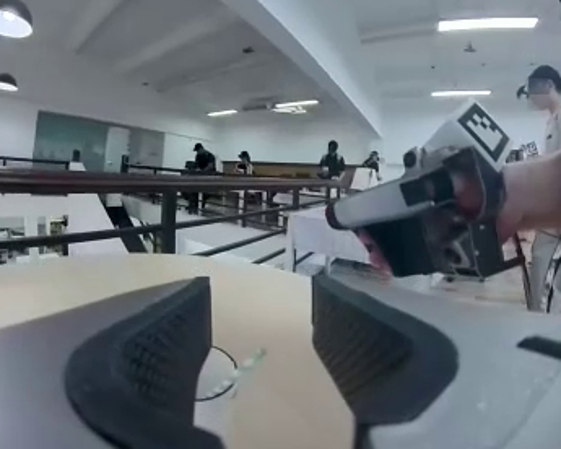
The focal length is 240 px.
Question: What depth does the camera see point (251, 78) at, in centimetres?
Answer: About 522.0 centimetres.

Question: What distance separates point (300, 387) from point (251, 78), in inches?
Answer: About 244.1 inches.

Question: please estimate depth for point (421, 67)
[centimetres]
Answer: About 402.4 centimetres.

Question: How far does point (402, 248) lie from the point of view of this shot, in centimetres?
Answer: About 22.6 centimetres.

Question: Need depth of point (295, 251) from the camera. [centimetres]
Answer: About 177.4 centimetres.

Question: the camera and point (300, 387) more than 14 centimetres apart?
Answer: Yes.

